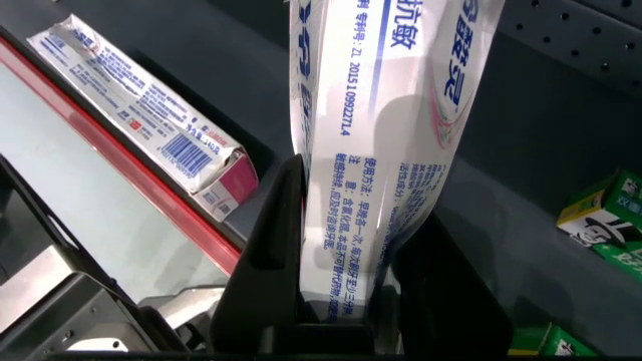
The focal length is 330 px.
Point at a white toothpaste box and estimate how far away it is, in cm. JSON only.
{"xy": [197, 153], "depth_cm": 22.2}
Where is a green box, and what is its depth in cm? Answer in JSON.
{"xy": [600, 219], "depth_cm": 20.5}
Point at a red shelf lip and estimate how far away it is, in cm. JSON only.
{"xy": [211, 241], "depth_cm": 26.6}
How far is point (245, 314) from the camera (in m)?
0.070
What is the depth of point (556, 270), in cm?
23.6
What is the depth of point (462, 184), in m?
0.263
